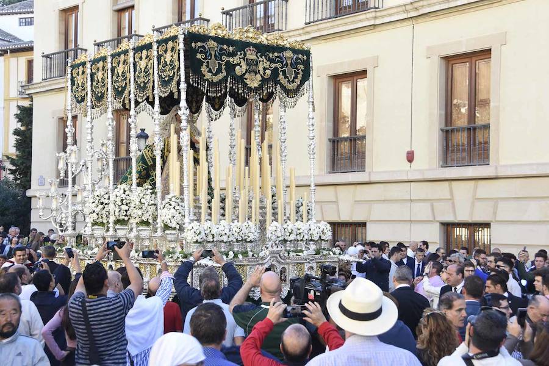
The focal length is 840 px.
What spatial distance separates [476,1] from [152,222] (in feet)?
24.9

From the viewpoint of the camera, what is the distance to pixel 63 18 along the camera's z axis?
26344mm

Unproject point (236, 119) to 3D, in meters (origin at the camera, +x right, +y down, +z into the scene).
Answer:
(-0.90, -1.52, 20.12)

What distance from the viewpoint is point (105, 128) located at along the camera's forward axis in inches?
970

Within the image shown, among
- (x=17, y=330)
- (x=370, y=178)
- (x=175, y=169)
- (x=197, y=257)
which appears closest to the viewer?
(x=17, y=330)

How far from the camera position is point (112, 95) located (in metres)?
13.5

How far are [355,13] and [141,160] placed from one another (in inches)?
252

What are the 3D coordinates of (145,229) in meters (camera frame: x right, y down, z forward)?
(-1.96, 0.71, 12.75)

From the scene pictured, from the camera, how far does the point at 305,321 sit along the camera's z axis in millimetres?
5930

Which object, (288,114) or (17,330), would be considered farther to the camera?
(288,114)

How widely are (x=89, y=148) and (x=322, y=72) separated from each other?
6.82 m

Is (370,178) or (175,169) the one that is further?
(370,178)

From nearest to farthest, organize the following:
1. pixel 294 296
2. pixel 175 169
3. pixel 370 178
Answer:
1. pixel 294 296
2. pixel 175 169
3. pixel 370 178

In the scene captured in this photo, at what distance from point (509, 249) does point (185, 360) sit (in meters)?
12.7

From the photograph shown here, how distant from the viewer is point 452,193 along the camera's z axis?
16.3 metres

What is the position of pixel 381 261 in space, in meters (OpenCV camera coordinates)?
(1.41, 1.03, 11.09)

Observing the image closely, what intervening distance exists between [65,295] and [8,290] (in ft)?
3.88

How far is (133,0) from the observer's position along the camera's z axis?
2373 centimetres

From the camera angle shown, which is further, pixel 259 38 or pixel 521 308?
pixel 259 38

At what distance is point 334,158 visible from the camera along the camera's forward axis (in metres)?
18.7

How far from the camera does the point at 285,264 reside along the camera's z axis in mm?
11984

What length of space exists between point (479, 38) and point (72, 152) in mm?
7820

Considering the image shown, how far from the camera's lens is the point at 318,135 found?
61.5 ft
